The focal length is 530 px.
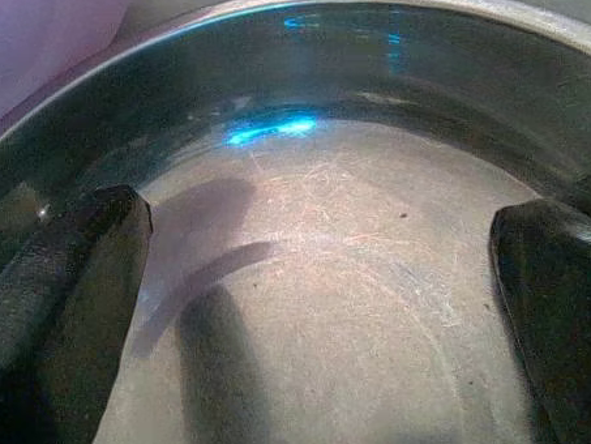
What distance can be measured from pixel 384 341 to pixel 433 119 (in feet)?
0.155

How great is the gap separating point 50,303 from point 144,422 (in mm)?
51

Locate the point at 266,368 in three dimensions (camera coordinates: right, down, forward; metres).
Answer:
(-0.006, 0.028, 0.104)

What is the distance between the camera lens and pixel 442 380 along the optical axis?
0.319ft

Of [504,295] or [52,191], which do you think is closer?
[504,295]

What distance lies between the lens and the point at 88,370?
0.070m

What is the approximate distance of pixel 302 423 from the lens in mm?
98

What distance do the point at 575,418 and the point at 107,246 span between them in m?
0.069

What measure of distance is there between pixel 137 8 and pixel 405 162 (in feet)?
0.332

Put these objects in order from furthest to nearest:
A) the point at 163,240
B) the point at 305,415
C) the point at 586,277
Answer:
the point at 163,240
the point at 305,415
the point at 586,277

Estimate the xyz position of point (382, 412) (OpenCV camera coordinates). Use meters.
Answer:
(0.015, 0.033, 0.097)

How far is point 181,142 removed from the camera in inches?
4.81

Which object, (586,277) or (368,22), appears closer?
(586,277)

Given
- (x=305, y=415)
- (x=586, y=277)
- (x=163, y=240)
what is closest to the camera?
(x=586, y=277)

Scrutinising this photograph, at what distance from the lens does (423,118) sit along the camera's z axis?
0.115 metres

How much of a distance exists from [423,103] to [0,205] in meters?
0.092

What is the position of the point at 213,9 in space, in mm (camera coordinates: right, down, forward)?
(-17, -44, 106)

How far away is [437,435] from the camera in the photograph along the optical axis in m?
0.093

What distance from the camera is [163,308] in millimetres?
114

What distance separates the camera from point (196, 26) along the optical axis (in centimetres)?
10.7

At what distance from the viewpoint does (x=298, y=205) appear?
11.8cm
